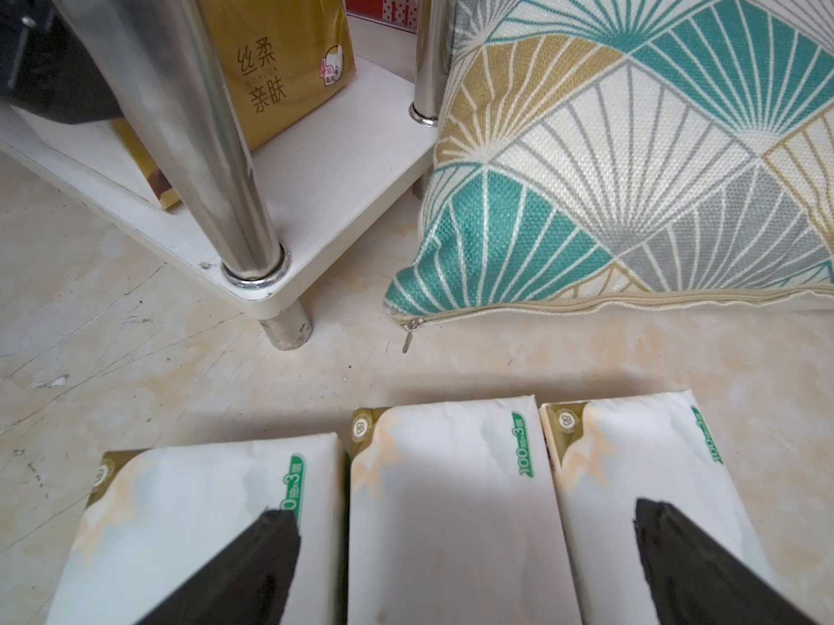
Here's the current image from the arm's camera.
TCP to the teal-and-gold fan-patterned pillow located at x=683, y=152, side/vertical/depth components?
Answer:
About 3.6 inches to the right, 3.1 inches up and 4.4 inches forward.
